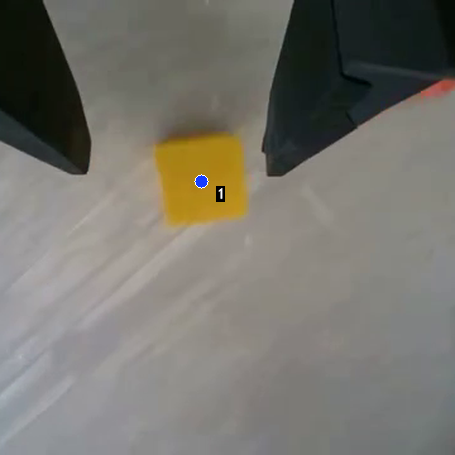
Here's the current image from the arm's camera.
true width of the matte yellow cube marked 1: 3.1 cm.
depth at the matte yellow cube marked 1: 14.9 cm.
